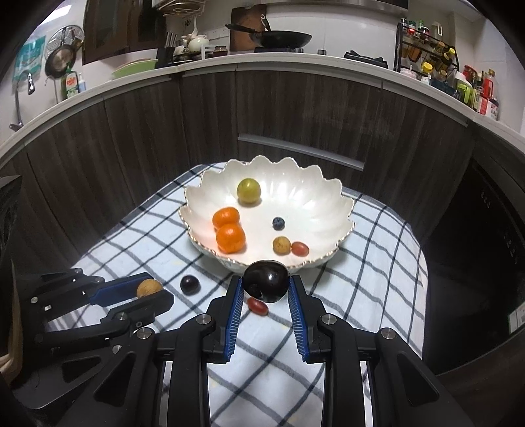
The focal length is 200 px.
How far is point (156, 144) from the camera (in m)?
0.882
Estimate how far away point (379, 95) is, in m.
0.498
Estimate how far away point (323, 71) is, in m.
0.535
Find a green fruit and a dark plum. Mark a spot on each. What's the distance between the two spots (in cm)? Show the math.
Green fruit: at (248, 191), depth ≈ 37.0 cm
Dark plum: at (267, 281), depth ≈ 10.8 cm
Offset across the image ≈ 10.0 cm
Depth offset = 37.0 − 10.8 = 26.2 cm
Straight-line distance = √(offset across the image² + depth offset²) = √(10.0² + 26.2²) = 28.0 cm
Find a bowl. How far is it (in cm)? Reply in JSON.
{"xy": [331, 204], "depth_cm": 35.2}
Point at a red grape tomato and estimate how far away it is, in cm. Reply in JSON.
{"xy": [299, 249], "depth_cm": 30.0}
